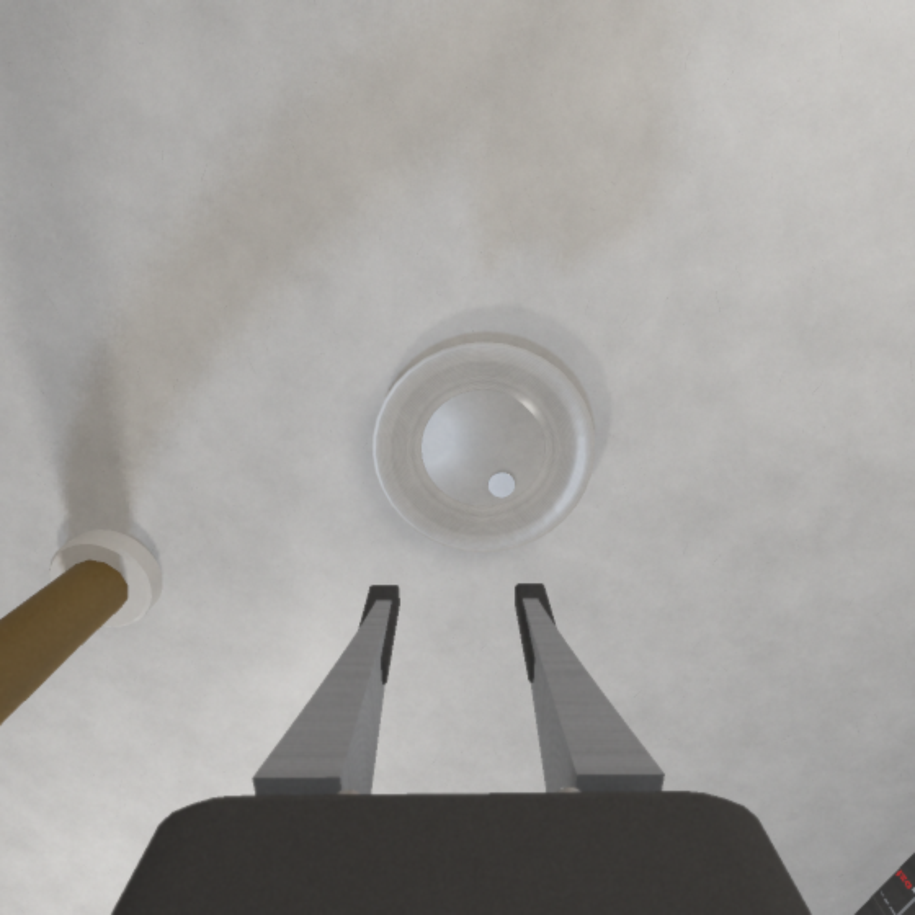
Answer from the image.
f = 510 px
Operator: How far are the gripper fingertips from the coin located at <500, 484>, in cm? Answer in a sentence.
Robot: Measured from the fingertips, the coin located at <500, 484> is 25.4 cm away.
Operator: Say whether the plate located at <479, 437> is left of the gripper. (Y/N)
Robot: N.
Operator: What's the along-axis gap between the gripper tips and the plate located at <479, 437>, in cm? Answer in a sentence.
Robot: The approach depth from the fingertips to the plate located at <479, 437> is about 24.6 cm.
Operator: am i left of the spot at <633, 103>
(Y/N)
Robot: Y.
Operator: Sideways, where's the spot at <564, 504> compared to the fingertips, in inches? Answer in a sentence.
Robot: To line the gripper up with the spot at <564, 504>, it needs to move 3.4 in right.
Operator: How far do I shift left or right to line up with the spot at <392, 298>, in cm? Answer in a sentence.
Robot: The TCP must translate sideways to align with the spot at <392, 298>, by 4.6 cm left.
